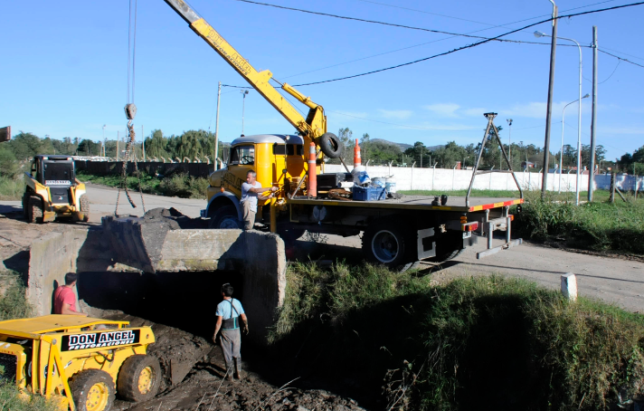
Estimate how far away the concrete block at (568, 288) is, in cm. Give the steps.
Edges: (568, 272), (570, 301)
True size ≈ 31.8 cm
Apparent size = √((570 − 568)² + (301 − 272)²) = 29 px
Focal length ≈ 460 px
Depth = focal length × true size ÷ apparent size = 460 × 31.8 ÷ 29 = 504.4 cm
